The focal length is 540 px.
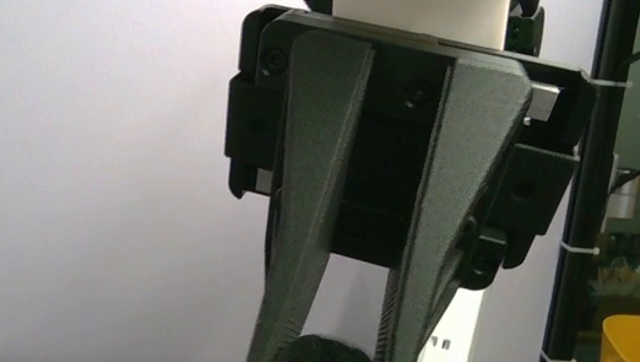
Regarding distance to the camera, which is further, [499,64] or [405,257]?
[499,64]

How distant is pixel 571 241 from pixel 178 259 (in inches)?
20.12

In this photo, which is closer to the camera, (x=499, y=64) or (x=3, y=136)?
(x=499, y=64)

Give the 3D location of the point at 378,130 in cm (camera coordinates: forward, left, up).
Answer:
(14.5, -1.5, 1.3)

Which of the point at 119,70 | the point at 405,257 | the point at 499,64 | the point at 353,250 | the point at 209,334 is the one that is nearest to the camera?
the point at 405,257

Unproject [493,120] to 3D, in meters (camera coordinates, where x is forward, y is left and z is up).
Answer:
(0.123, -0.039, 0.013)

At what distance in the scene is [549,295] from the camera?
720 millimetres

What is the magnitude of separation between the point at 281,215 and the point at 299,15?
6.2 cm

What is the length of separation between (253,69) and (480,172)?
7.3 cm

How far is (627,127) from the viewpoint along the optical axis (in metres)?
0.652

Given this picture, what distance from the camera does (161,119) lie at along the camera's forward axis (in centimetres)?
67.1

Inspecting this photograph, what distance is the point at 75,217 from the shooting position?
0.690 m

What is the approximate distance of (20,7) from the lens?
64.2 centimetres

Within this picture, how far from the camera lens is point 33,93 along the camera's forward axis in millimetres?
661

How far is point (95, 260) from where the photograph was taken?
0.700 m

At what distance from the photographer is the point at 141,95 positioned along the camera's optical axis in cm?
66.5

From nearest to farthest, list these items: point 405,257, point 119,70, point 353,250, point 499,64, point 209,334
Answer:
1. point 405,257
2. point 499,64
3. point 353,250
4. point 119,70
5. point 209,334

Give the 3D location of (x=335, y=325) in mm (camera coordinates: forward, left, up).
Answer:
(728, -20, -200)

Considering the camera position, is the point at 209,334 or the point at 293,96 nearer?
the point at 293,96

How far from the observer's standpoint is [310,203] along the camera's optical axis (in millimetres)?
118

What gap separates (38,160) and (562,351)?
2.428 feet

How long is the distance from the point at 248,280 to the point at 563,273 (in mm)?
415

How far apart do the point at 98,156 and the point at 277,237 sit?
62.6cm
